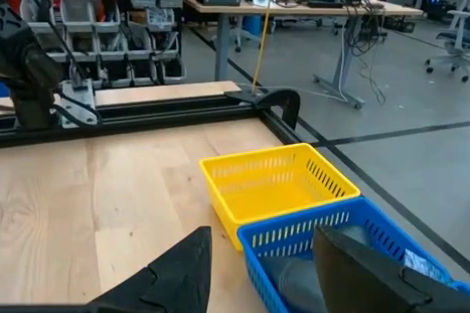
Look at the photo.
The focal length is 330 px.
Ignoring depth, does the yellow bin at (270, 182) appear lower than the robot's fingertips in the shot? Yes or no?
no

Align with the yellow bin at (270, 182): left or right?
right

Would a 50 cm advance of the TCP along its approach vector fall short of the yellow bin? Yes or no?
no

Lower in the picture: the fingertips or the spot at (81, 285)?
the spot at (81, 285)

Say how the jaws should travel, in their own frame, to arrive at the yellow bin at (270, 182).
right: 4.2 cm, down: 9.5 cm, forward: 30.9 cm

